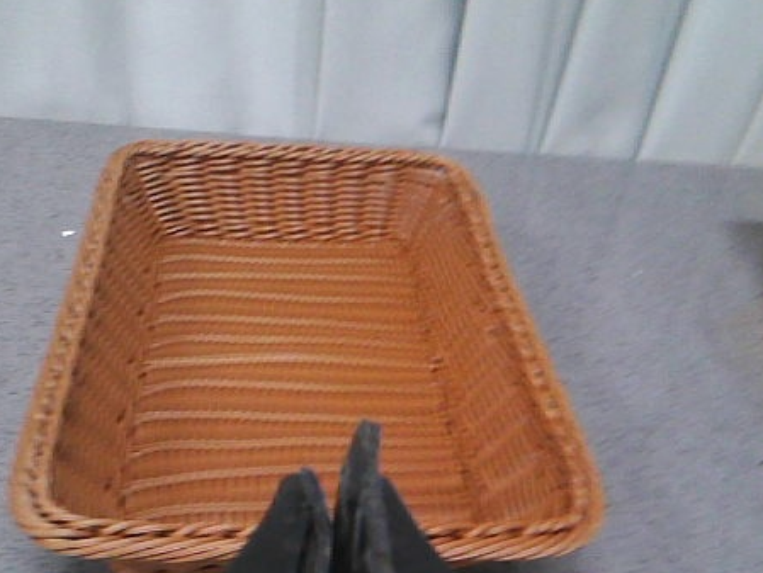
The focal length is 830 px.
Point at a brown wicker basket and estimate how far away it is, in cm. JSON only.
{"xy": [265, 298], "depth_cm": 53.5}
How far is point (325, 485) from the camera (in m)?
0.410
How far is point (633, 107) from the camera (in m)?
0.761
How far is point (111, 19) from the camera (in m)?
0.672
